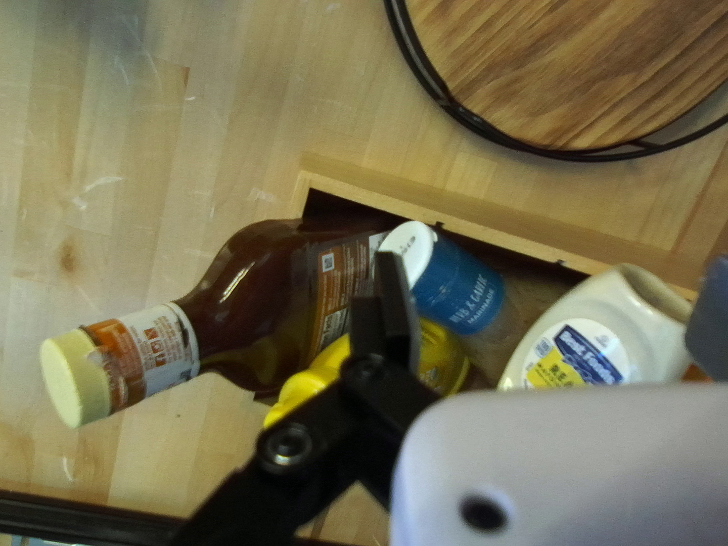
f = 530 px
How far is the spot at [244, 55] from where the picture was taken? 11.9 inches or so.
Compared to the spot at [382, 395], how much farther from the lens is the spot at [99, 289]? Looks like 9.2 inches.
Looking at this photo, what's the depth of the spot at [367, 451]? It's about 4.5 inches away.
Check: the spot at [711, 244] nearer than 30 inches to camera? yes
